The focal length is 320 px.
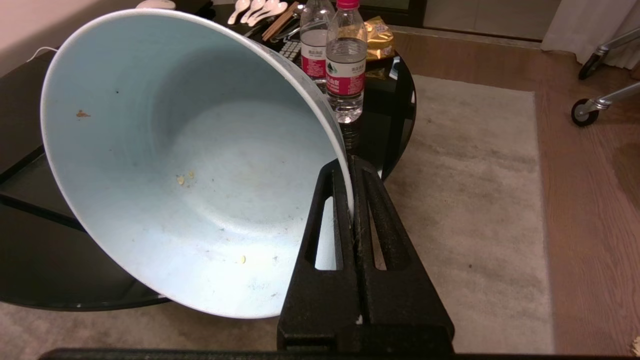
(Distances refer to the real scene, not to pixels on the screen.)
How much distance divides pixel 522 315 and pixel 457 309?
0.491 ft

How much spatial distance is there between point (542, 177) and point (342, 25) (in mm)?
940

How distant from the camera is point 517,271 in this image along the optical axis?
84.7 centimetres

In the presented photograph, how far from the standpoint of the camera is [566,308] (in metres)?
0.78

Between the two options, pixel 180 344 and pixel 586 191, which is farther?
pixel 586 191

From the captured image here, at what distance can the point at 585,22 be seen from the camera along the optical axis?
1464 mm

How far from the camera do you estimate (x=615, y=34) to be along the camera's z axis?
138.5 centimetres

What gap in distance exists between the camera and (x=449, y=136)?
3.971 feet

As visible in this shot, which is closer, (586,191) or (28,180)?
(28,180)

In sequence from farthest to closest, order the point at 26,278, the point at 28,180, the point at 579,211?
1. the point at 579,211
2. the point at 28,180
3. the point at 26,278

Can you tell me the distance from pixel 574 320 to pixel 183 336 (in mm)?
930

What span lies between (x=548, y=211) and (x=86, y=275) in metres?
1.14

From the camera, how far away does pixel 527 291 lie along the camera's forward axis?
807 millimetres

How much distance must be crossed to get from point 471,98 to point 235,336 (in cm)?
126.1

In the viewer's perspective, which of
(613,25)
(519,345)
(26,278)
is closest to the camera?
(26,278)

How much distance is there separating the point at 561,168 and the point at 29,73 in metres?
1.55

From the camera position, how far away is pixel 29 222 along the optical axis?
1.472 ft

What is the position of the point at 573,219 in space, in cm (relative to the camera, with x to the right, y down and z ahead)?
(74.7, 11.3, 94.7)

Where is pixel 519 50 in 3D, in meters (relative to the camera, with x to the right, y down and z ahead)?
(0.993, -0.660, 1.607)

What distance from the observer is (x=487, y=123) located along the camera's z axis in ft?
4.11

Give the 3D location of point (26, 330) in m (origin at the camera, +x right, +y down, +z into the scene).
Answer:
(-0.740, 0.372, 0.802)

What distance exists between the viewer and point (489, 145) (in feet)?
3.84

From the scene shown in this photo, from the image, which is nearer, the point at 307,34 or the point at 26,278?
the point at 26,278
